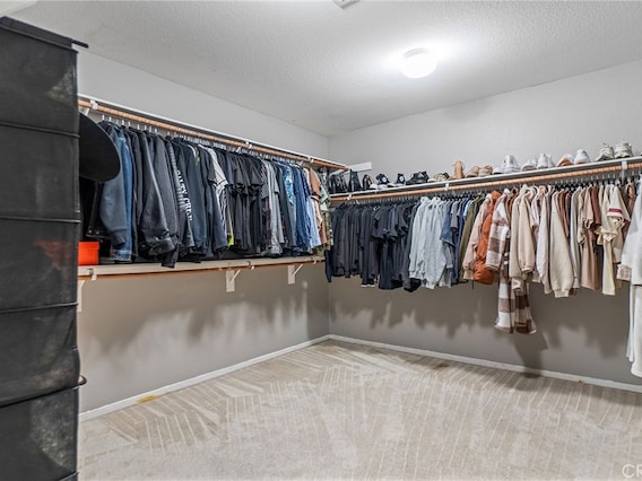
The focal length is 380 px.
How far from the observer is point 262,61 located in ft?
9.36

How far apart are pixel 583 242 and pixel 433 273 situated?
110cm

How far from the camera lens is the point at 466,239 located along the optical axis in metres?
3.09

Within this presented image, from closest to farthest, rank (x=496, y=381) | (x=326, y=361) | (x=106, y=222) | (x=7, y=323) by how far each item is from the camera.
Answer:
(x=7, y=323), (x=106, y=222), (x=496, y=381), (x=326, y=361)

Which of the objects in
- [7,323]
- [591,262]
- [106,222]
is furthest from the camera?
[591,262]

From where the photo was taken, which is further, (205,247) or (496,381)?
(496,381)

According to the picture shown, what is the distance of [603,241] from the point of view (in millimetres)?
2488

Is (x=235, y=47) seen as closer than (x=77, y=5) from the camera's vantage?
No

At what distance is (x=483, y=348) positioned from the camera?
3499 mm

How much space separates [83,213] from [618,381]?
3.78 m

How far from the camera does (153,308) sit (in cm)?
301

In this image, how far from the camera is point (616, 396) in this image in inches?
105

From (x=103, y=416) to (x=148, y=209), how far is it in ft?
4.90

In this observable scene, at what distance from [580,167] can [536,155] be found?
0.60 metres

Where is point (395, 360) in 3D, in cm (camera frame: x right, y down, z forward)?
(71, 116, 365)

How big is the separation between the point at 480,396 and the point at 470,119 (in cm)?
248

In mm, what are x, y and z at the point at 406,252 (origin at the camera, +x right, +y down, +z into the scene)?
(768, 106, 3406)

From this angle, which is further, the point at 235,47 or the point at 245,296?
the point at 245,296

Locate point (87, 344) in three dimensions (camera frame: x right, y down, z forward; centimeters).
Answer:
(-158, 71, 264)

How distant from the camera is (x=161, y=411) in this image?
266cm

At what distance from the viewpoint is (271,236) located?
9.81 feet

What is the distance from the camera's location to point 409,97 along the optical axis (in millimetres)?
3533

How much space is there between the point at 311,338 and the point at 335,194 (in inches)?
65.2
